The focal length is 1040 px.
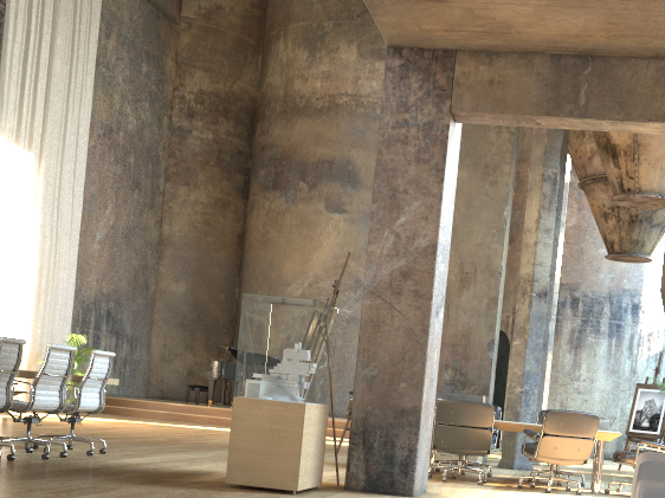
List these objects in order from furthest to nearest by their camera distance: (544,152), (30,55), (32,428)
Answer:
1. (30,55)
2. (544,152)
3. (32,428)

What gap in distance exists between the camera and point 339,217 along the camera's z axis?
23334 mm

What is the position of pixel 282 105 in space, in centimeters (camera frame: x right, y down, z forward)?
(-109, -315, 2448)

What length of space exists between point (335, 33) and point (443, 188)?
1551 centimetres

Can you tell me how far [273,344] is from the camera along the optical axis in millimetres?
45024

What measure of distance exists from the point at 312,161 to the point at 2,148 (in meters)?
7.48

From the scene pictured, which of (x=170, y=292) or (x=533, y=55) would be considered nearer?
(x=533, y=55)

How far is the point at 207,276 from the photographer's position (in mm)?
24855

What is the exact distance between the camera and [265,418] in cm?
817

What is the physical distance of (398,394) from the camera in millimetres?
8873

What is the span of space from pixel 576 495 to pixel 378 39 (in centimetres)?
1507

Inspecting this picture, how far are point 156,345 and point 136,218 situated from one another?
298 cm

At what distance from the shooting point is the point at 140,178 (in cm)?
2341

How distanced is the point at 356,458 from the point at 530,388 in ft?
20.7

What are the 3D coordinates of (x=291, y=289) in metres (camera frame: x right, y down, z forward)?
(-0.90, 0.90, 23.42)

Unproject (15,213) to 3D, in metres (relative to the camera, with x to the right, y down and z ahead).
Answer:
(-5.27, -0.53, 18.41)

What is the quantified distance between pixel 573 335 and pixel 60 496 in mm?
16465

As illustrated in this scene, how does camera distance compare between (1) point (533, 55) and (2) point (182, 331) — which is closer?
(1) point (533, 55)

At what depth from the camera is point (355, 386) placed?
8976 millimetres

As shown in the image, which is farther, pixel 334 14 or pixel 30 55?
pixel 334 14

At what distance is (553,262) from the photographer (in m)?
16.7

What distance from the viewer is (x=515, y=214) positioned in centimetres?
2291

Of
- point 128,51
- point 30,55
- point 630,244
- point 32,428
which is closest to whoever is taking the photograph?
point 32,428
